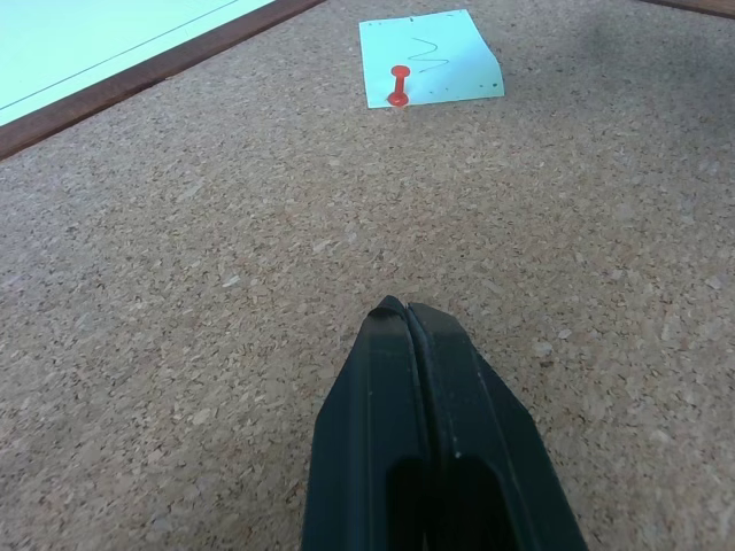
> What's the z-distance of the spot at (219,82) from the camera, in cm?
18.2cm.
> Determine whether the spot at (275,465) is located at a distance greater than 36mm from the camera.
Yep.
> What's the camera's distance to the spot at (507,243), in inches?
4.7in.
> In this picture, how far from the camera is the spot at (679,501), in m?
0.080m.
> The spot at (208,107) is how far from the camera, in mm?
170mm.
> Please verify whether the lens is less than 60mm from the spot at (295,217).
Nope.
